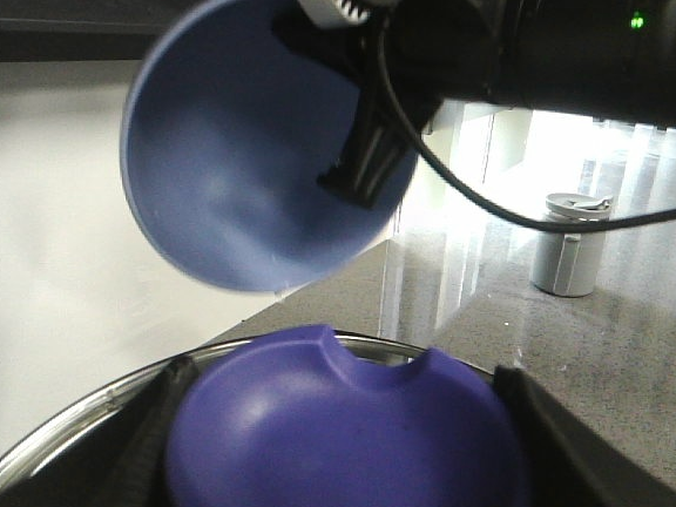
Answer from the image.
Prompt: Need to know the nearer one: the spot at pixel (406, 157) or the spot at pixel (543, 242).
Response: That would be the spot at pixel (406, 157).

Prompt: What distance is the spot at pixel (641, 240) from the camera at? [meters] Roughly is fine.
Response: 0.99 meters or so.

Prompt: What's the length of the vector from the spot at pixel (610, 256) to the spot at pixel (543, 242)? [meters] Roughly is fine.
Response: Around 0.22 meters, point to point.

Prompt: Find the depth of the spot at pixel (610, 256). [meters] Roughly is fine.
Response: Roughly 0.92 meters from the viewpoint.

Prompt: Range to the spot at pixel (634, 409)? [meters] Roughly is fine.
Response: I'd estimate 0.56 meters.

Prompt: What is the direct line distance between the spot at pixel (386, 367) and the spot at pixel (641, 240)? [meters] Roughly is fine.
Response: They're about 1.03 meters apart.

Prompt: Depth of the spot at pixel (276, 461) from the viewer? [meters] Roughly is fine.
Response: Roughly 0.09 meters from the viewpoint.

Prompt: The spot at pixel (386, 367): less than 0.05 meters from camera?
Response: no

